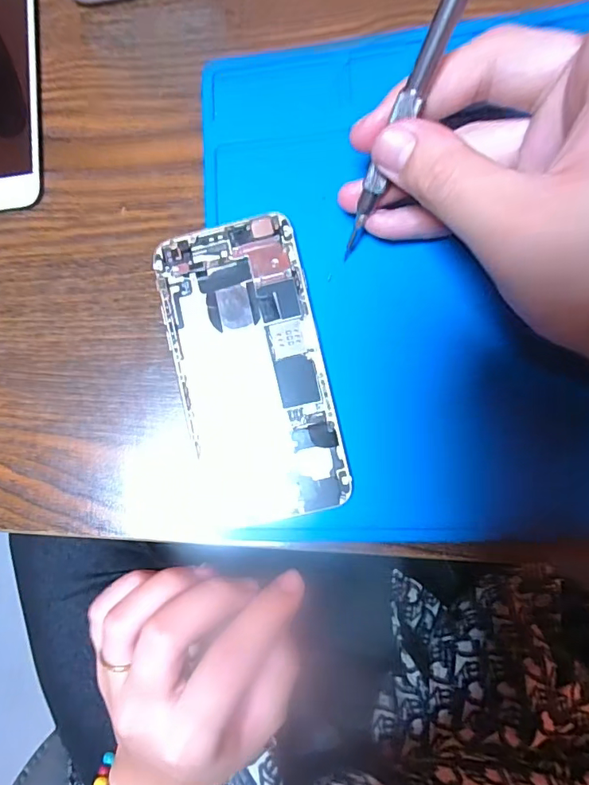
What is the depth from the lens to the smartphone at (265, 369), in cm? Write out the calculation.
Edge pixels: (219, 225), (287, 520)
Real size parallel to the image plane: about 13.9 cm
Size in the image = sqrt((287 - 219)^2 + (520 - 225)^2) = 303 px
Focal length: about 490 px
Distance = focal length * real size / size in the image = 490 * 13.9 / 303 = 22.5 cm
